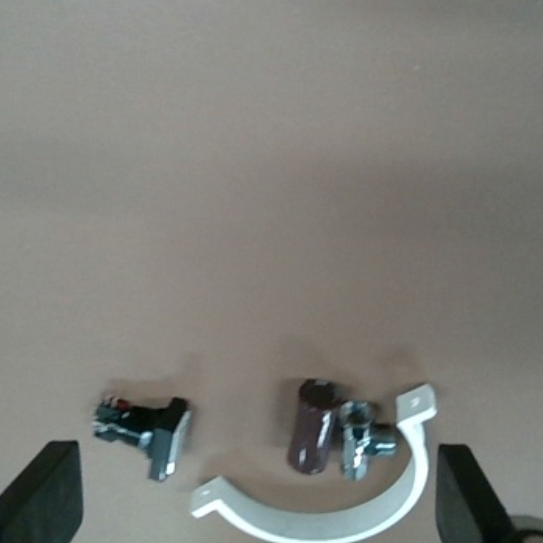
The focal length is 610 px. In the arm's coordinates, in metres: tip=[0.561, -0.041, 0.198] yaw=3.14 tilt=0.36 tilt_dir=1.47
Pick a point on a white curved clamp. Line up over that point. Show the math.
White curved clamp: at (323, 520)
Going straight down, the gripper lands at: (290, 202)
Gap right in the picture ~ 0.019 m
Gap up in the picture ~ -0.264 m
Picture right, in the arm's axes = (cos(yaw), sin(yaw)) = (cos(3.14), sin(3.14)) = (-1.000, 0.002)
Picture up, in the arm's axes = (-sin(yaw), cos(yaw)) = (-0.002, -1.000)
Move = gap right * picture right + gap up * picture up = 0.019 * (-1.000, 0.002) + (-0.264) * (-0.002, -1.000) = (-0.018, 0.264) m
New position = tip + move = (0.561, -0.041) + (-0.018, 0.264) = (0.543, 0.223) m
Length of the move = sqrt((-0.018)**2 + 0.264**2) = 0.265 m
Lined up already (within 0.02 m)? 0.265 >= 0.02, so no
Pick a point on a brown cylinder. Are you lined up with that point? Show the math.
Brown cylinder: at (311, 423)
Going straight down, the gripper lands at: (290, 202)
Gap right in the picture ~ 0.011 m
Gap up in the picture ~ -0.145 m
Picture right, in the arm's axes = (cos(yaw), sin(yaw)) = (cos(3.14), sin(3.14)) = (-1.000, 0.002)
Picture up, in the arm's axes = (-sin(yaw), cos(yaw)) = (-0.002, -1.000)
Move = gap right * picture right + gap up * picture up = 0.011 * (-1.000, 0.002) + (-0.145) * (-0.002, -1.000) = (-0.011, 0.145) m
New position = tip + move = (0.561, -0.041) + (-0.011, 0.145) = (0.550, 0.104) m
Length of the move = sqrt((-0.011)**2 + 0.145**2) = 0.145 m
Lined up (within 0.02 m)? 0.145 >= 0.02, so no
